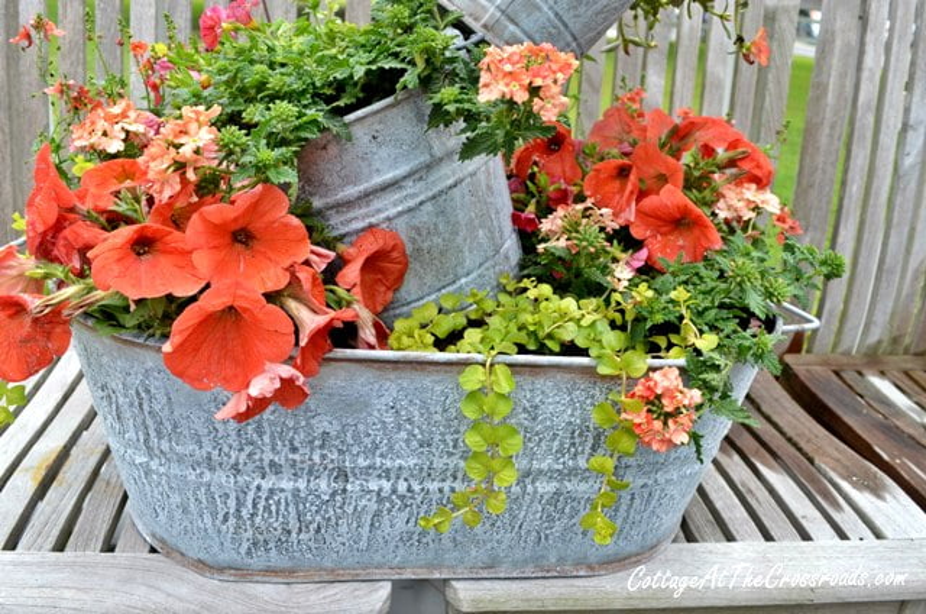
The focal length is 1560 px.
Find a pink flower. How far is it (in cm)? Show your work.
Pixel: (266, 393)
Opposite edges: (216, 416), (304, 377)
Size in the image = sqrt((304 - 216)^2 + (416 - 377)^2) = 96 px
Physical size ≈ 6.7 cm
Depth = focal length * physical size / size in the image = 1560 * 6.7 / 96 = 108.9 cm
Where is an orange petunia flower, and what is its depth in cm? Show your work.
Pixel: (227, 339)
Opposite edges: (164, 361), (288, 317)
Size in the image = sqrt((288 - 164)^2 + (361 - 317)^2) = 132 px
Physical size ≈ 9.3 cm
Depth = focal length * physical size / size in the image = 1560 * 9.3 / 132 = 109.9 cm
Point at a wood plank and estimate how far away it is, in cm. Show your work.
Pixel: (812, 481)
Opposite edges: (753, 407), (861, 537)
Size in the image = sqrt((861 - 753)^2 + (537 - 407)^2) = 169 px
Physical size ≈ 16.4 cm
Depth = focal length * physical size / size in the image = 1560 * 16.4 / 169 = 151.4 cm
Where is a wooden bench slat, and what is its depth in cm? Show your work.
Pixel: (841, 467)
Opposite edges: (754, 384), (919, 536)
Size in the image = sqrt((919 - 754)^2 + (536 - 384)^2) = 224 px
Physical size ≈ 22.4 cm
Depth = focal length * physical size / size in the image = 1560 * 22.4 / 224 = 156.0 cm
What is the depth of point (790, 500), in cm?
147.6
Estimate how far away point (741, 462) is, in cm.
156.6
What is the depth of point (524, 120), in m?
1.14
